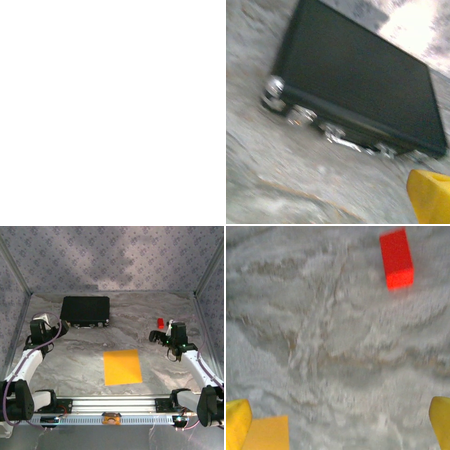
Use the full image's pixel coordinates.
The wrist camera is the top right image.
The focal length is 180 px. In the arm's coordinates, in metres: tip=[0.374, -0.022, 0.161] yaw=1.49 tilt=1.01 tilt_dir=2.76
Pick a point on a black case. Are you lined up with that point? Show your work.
Black case: pixel (360, 89)
Spot straight below the gripper: (259, 197)
Offset right in the picture ≈ 0.105 m
Offset up in the picture ≈ 0.135 m
Picture right, in the arm's axes = (cos(yaw), sin(yaw)) = (cos(1.49), sin(1.49)) = (0.081, 0.997)
Picture up, in the arm's axes = (-sin(yaw), cos(yaw)) = (-0.997, 0.081)
Move = offset right × picture right + offset up × picture up = 0.105 × (0.081, 0.997) + 0.135 × (-0.997, 0.081) = (-0.126, 0.116) m
New position = tip + move = (0.374, -0.022) + (-0.126, 0.116) = (0.248, 0.094) m
Length of the move = √((-0.126)² + 0.116²) = 0.171 m
Lined up (within 0.02 m)? 0.171 ≥ 0.02, so no
